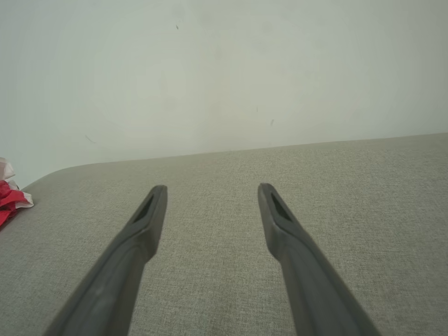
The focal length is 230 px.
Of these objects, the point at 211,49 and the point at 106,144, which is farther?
the point at 106,144

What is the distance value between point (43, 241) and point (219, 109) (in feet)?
1.372

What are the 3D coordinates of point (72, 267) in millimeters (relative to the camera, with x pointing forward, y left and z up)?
(240, 162, -107)

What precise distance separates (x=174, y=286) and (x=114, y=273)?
0.153 meters

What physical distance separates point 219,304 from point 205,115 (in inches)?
17.95

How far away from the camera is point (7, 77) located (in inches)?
25.99

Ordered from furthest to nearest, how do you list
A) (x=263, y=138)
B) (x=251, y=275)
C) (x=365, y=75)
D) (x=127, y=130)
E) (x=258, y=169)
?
(x=127, y=130) → (x=263, y=138) → (x=365, y=75) → (x=258, y=169) → (x=251, y=275)

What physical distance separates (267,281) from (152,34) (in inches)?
21.26

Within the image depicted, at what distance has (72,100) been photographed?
0.643 m

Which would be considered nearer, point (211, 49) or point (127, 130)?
point (211, 49)

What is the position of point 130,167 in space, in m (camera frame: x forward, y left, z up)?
(0.449, 0.184, 0.001)

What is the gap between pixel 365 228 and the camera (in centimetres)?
20.7

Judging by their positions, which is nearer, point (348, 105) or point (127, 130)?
point (348, 105)

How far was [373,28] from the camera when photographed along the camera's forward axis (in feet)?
1.335

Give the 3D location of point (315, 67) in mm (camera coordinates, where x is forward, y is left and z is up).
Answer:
(460, -184, 203)

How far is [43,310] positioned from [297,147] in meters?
0.386

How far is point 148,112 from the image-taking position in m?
0.600

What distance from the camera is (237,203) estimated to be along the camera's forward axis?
0.272m

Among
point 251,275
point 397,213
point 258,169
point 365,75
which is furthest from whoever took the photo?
point 365,75

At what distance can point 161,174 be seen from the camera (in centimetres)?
38.5

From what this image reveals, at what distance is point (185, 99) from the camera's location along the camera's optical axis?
0.559m

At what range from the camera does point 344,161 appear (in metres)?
0.314

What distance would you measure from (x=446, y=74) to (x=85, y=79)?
0.807 metres
